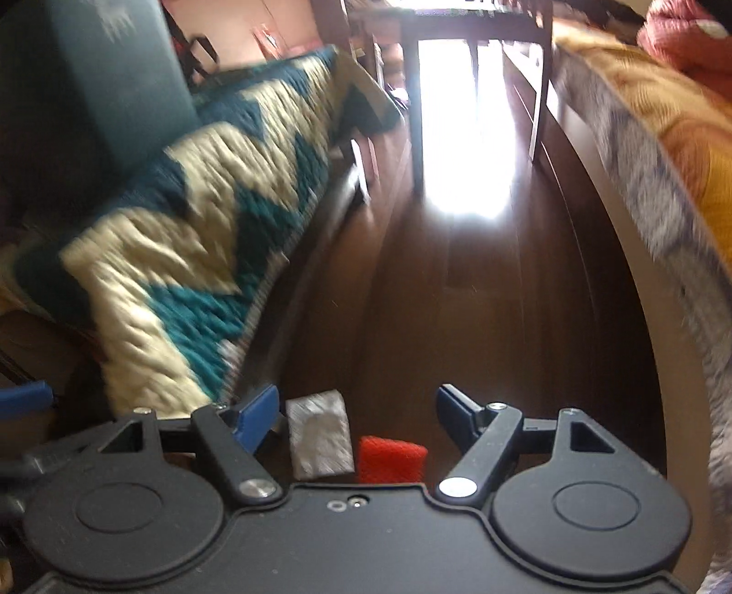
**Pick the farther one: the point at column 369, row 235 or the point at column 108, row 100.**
The point at column 369, row 235

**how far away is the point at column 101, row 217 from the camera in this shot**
Around 7.8 inches

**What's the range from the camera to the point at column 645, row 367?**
Around 16.5 inches

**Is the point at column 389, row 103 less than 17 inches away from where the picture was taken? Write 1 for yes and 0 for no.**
0

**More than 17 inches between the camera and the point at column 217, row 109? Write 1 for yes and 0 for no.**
0

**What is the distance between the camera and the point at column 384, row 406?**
Around 19.5 inches

